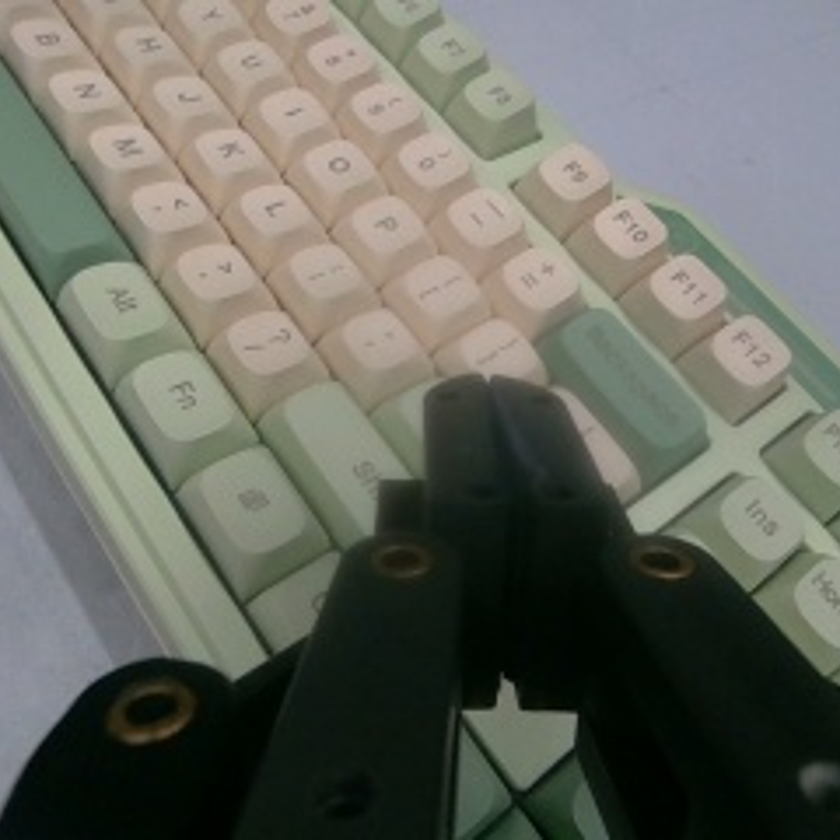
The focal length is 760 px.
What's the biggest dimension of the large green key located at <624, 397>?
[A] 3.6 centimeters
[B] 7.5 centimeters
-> A
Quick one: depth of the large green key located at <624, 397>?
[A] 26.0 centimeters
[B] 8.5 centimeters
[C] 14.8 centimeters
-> C
